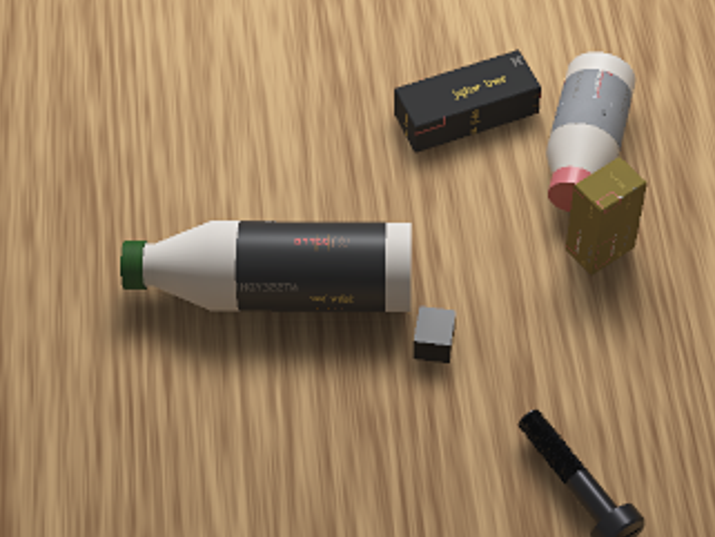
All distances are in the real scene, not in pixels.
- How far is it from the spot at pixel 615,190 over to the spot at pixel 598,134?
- 7 centimetres.
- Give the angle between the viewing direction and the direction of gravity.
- 35 degrees.
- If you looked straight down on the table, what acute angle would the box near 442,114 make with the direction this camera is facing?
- 70 degrees.
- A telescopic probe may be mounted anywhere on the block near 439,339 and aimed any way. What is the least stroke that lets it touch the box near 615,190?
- 9 centimetres.
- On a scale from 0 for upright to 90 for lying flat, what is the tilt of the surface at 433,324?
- 90 degrees.
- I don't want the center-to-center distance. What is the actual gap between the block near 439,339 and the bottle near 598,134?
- 10 centimetres.
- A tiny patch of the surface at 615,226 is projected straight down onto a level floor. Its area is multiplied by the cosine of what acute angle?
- 90 degrees.
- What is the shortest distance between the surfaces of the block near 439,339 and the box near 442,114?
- 13 centimetres.
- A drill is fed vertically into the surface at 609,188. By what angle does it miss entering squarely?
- 1 degree.
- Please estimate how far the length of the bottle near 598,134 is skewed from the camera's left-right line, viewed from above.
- 75 degrees.
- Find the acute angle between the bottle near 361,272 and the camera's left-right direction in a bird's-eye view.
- 1 degree.
